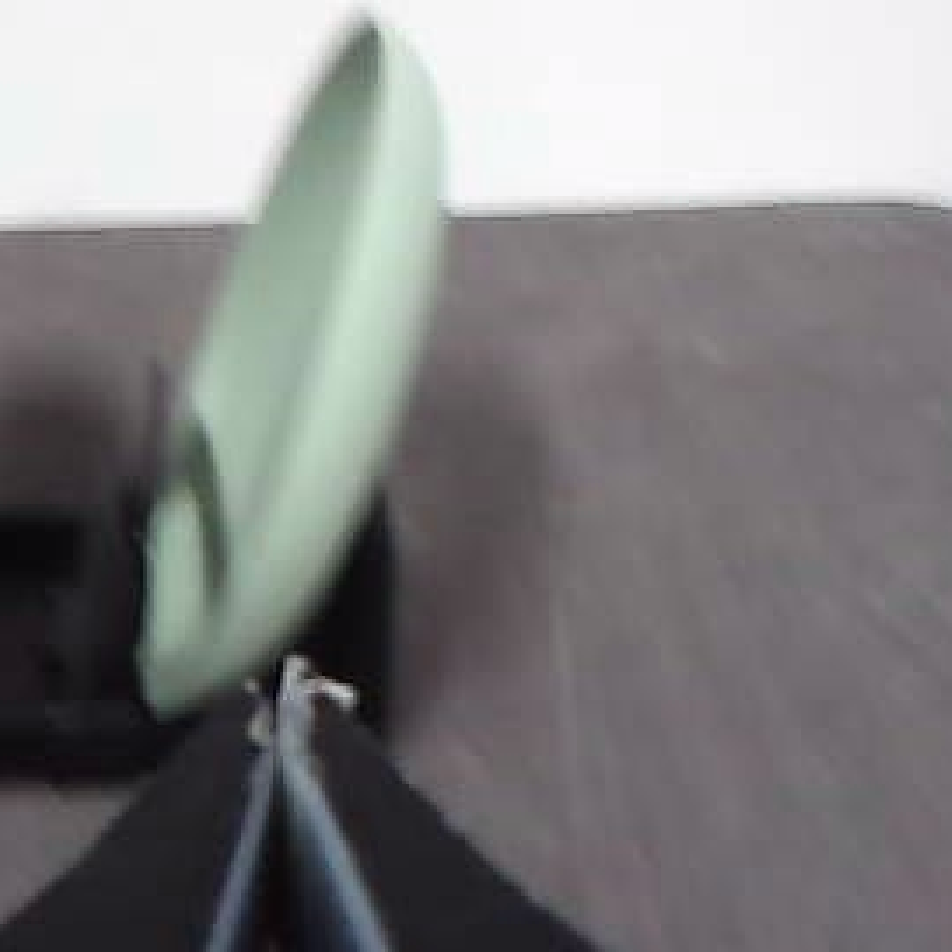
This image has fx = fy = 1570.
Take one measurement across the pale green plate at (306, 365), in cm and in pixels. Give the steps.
Actual size ≈ 17.4 cm
Edges: (180, 707), (416, 59)
Size in the image = √((416 - 180)² + (707 - 59)²) = 690 px
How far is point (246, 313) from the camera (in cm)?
51.2
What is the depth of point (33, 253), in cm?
74.1
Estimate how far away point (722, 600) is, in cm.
50.0
